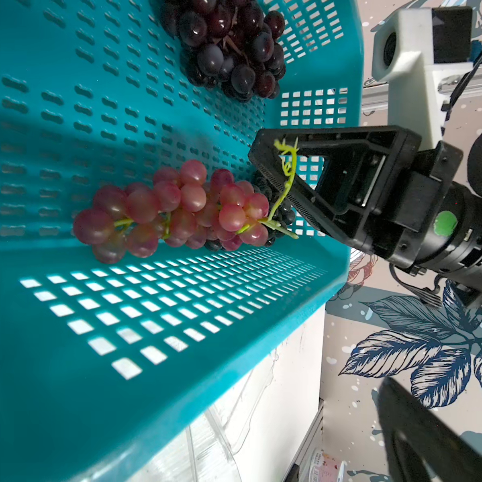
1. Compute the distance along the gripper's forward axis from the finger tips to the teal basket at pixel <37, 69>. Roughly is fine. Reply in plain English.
Estimated 93 mm.
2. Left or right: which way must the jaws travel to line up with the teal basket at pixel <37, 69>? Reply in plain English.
Left, I think.
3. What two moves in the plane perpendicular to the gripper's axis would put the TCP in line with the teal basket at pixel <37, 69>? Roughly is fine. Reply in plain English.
It's 102 mm to the left and 96 mm up.
